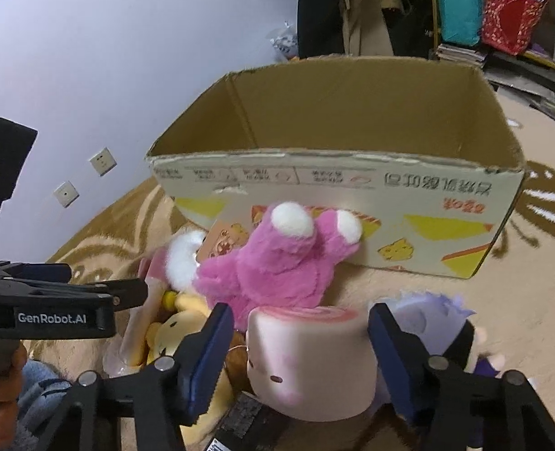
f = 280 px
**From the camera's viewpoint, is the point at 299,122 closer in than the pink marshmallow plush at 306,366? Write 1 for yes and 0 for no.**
0

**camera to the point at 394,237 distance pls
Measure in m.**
0.167 m.

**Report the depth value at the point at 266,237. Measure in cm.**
13.5 cm.

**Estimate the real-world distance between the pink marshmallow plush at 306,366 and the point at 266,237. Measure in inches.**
I'd say 2.5 in.

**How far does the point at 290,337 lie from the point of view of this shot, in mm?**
Somewhere near 118 mm.

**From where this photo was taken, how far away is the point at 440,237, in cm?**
The camera is 15.1 cm from the point at 440,237.

